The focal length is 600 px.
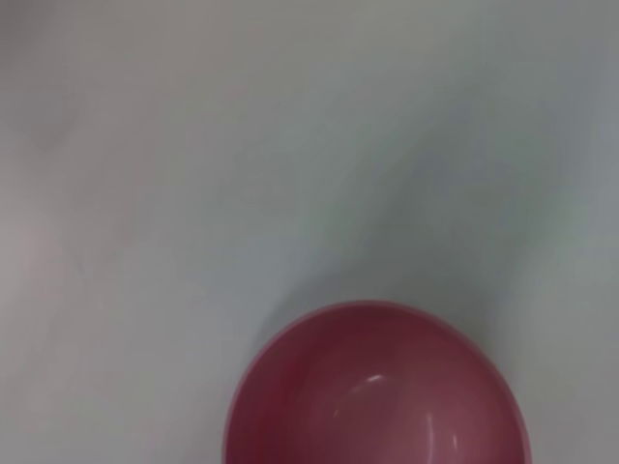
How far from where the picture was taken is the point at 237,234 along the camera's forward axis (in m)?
0.38

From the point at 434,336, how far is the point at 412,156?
11.4cm

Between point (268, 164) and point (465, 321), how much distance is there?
15.5 centimetres

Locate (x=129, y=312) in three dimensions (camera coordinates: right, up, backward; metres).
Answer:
(-0.105, -0.055, -0.387)

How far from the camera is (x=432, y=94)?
0.38m

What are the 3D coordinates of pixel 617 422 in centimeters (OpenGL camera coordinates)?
(17.4, -10.6, -32.4)

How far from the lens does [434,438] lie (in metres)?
0.32

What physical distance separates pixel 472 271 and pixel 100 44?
0.29m

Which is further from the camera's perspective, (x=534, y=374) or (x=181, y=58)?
(x=181, y=58)

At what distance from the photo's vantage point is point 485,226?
356 mm

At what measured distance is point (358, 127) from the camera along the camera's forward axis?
38.1 centimetres

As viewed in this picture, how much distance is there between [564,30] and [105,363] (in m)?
0.35

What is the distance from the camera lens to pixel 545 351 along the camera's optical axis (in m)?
0.34

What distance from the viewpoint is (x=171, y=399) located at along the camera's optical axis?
0.38m

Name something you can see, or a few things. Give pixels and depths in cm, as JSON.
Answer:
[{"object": "bowl", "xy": [377, 388], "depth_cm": 33.3}]

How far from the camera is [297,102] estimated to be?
39.2 cm

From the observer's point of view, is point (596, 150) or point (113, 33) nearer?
point (596, 150)
